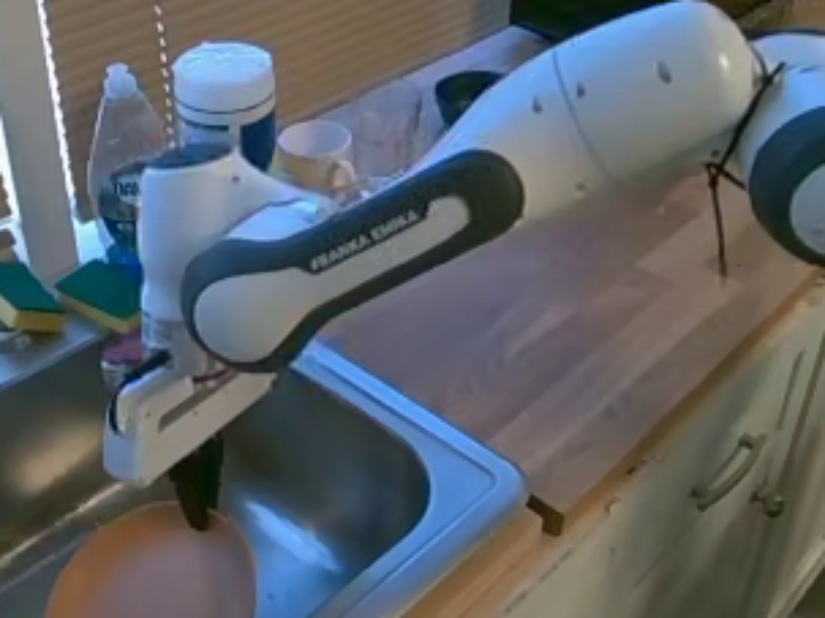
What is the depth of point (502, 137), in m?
0.74
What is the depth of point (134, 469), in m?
0.87
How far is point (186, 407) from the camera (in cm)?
91.3
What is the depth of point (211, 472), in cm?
97.2
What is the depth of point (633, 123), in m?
0.72
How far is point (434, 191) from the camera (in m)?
0.73
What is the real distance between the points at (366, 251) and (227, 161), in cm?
17.0
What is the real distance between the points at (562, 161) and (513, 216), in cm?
5.0
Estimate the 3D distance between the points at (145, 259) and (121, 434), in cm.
13.8
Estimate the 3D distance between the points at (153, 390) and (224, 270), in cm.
16.4
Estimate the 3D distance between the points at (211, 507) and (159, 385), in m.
0.17
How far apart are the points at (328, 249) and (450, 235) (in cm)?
8.3
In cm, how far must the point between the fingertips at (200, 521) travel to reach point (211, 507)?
2.0
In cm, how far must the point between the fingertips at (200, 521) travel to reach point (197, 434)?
11.3
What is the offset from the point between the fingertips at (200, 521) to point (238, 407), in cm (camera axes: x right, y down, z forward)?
3.5, -10.6, -1.4
